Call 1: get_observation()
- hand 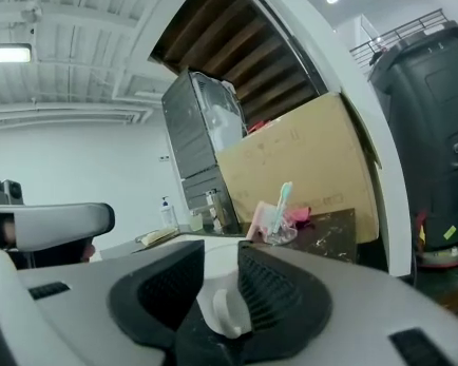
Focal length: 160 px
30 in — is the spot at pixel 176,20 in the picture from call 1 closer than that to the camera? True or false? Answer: False.
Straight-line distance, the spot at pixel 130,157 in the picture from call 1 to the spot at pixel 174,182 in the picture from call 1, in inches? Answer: 35.4
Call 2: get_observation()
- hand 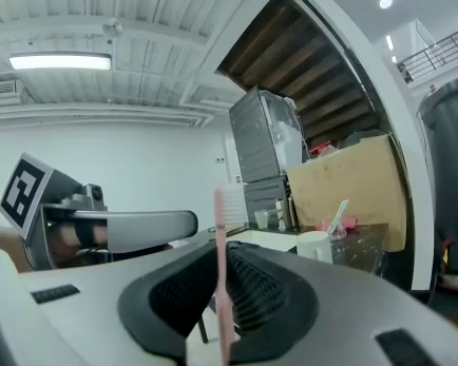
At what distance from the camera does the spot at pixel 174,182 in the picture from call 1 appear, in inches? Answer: 111.7
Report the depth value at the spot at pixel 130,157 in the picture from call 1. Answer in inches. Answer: 91.4
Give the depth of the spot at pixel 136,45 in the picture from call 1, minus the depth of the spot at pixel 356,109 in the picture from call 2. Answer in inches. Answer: -21.4
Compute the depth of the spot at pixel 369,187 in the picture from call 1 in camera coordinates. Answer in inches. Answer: 15.0
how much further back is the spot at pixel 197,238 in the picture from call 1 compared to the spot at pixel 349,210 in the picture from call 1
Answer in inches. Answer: 11.5
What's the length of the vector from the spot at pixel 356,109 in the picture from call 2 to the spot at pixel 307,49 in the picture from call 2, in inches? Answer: 40.7
